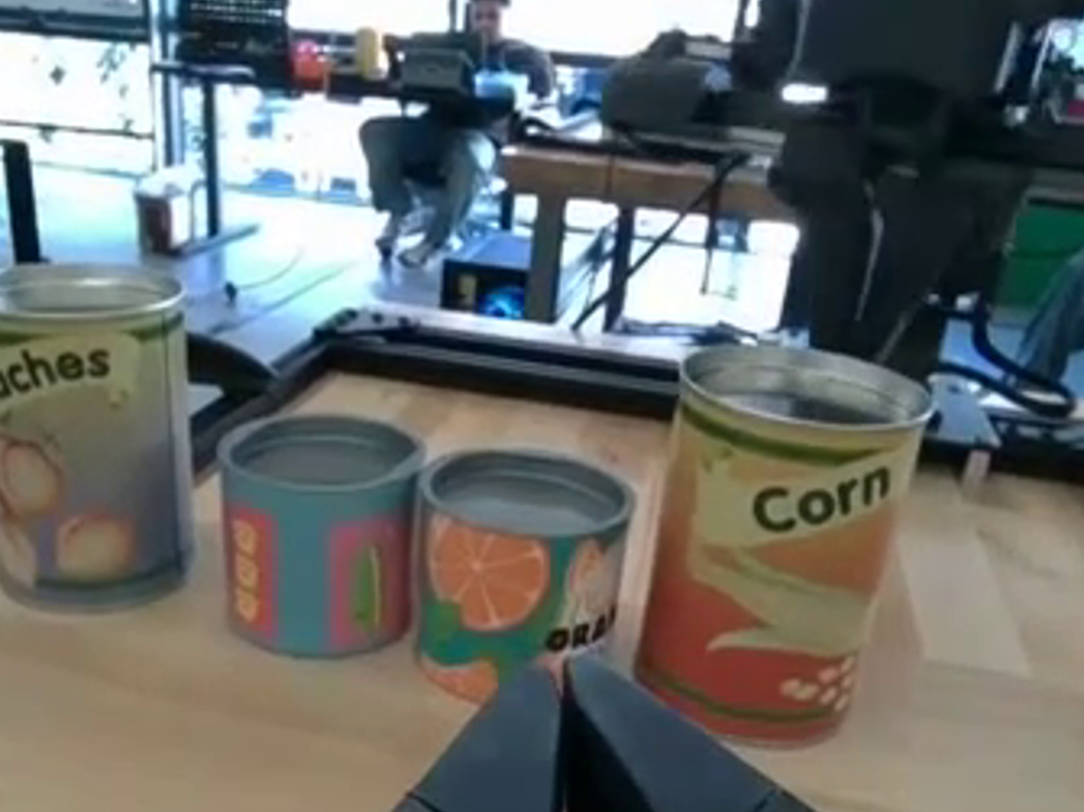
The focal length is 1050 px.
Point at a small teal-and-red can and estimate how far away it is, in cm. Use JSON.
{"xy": [325, 538], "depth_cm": 30.6}
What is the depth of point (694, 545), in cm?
27.4
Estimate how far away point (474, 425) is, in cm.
63.7
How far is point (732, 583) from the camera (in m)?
0.271
